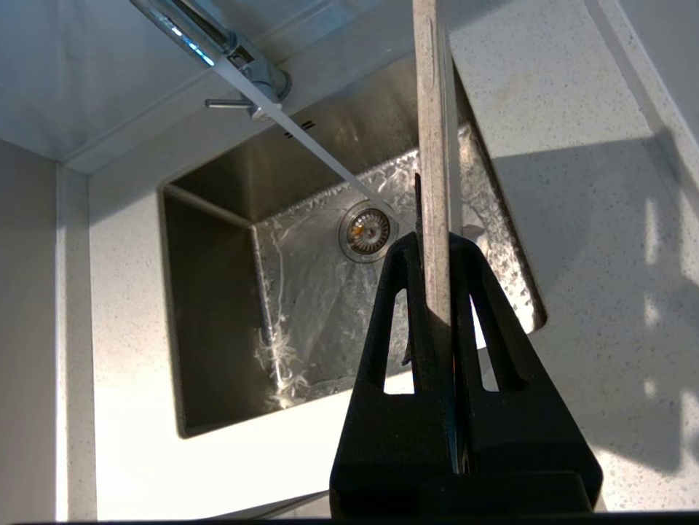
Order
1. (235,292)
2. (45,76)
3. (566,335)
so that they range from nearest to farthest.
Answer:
(566,335) < (45,76) < (235,292)

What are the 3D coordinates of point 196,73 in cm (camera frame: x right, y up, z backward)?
(-22.0, 27.4, -70.7)

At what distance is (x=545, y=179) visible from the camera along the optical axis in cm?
48.6

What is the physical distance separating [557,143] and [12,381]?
80.5cm

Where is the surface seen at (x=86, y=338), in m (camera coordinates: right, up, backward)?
(-0.408, -0.119, -0.775)

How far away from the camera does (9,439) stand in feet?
2.293

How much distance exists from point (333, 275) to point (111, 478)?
442 millimetres

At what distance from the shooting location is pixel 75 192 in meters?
0.880

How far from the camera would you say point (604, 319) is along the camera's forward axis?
1.413ft

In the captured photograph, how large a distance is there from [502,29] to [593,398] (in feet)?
1.422

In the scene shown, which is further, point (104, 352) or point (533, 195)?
point (104, 352)

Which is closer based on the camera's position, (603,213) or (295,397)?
(603,213)

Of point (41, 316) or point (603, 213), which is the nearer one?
point (603, 213)

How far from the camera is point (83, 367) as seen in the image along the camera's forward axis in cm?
75.9

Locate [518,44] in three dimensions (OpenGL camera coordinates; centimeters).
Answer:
(20.1, 25.8, -54.3)

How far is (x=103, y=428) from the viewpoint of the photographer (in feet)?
2.302

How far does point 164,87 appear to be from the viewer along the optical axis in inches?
28.36

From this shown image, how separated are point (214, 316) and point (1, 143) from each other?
449 millimetres

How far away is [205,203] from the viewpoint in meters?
0.855

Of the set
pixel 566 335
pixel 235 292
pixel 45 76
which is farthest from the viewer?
pixel 235 292

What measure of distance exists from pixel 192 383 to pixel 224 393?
64mm

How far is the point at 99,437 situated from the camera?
2.298 ft

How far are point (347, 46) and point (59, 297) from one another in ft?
1.998
